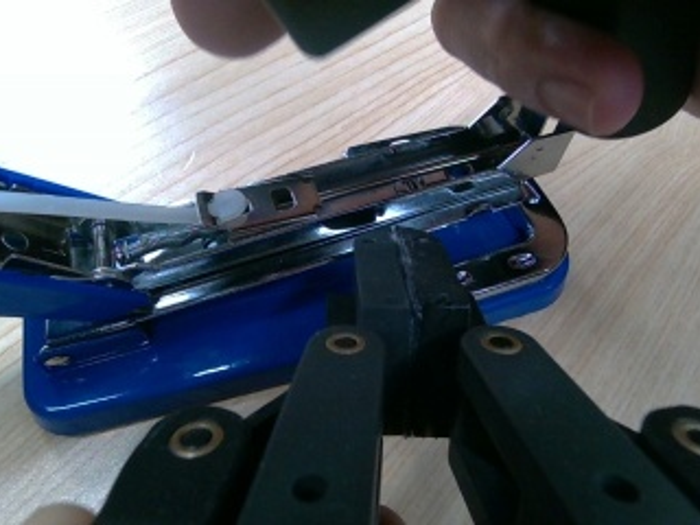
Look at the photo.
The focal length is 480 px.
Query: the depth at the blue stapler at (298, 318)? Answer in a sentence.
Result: The estimated depth of the blue stapler at (298, 318) from the camera is 109 mm.
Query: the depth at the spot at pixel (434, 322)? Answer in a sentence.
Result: The estimated depth of the spot at pixel (434, 322) from the camera is 74 mm.
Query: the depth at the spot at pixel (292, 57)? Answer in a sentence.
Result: The estimated depth of the spot at pixel (292, 57) from the camera is 183 mm.
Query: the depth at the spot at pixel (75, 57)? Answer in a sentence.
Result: The estimated depth of the spot at pixel (75, 57) from the camera is 177 mm.
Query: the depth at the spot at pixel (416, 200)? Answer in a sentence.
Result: The estimated depth of the spot at pixel (416, 200) from the camera is 110 mm.
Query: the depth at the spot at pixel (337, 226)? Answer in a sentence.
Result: The estimated depth of the spot at pixel (337, 226) from the camera is 106 mm.
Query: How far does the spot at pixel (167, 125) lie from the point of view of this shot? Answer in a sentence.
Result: From where the picture was taken, the spot at pixel (167, 125) is about 159 mm away.
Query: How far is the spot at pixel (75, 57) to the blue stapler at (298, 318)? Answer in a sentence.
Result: The segment joining the spot at pixel (75, 57) and the blue stapler at (298, 318) has a length of 145 mm.
